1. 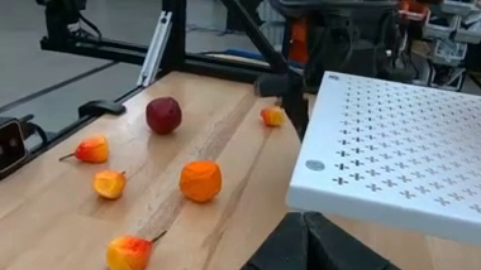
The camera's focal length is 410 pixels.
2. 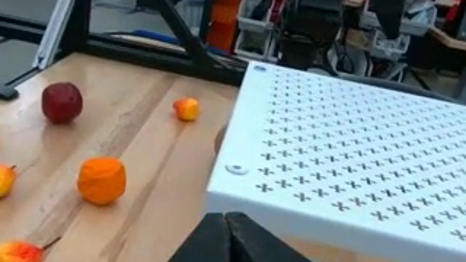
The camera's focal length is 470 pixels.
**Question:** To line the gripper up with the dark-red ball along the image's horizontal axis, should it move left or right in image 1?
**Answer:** left

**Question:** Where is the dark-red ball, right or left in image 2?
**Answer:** left

